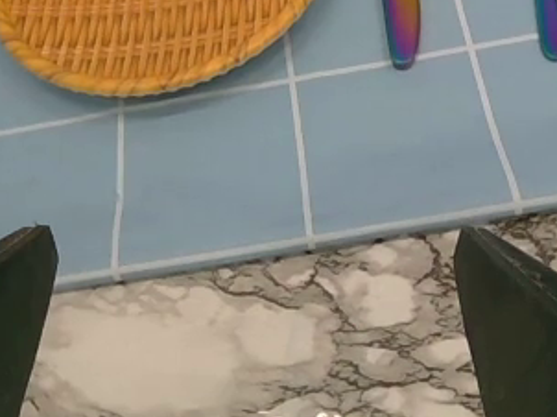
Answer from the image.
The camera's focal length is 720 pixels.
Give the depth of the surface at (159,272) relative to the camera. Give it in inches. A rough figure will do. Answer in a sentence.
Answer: The range from the camera to the surface at (159,272) is 12 in.
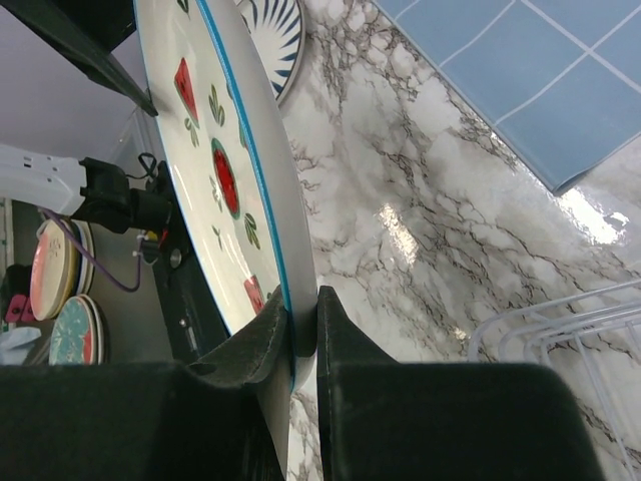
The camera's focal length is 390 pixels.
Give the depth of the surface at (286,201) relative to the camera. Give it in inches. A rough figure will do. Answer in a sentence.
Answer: The range from the camera to the surface at (286,201) is 4 in.
